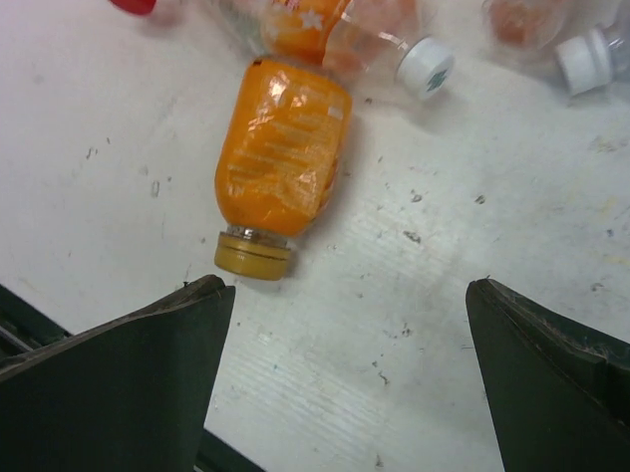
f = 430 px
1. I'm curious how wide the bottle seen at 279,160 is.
6.1 cm
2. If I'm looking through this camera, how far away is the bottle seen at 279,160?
22.9 cm
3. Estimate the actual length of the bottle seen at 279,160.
11.4 cm
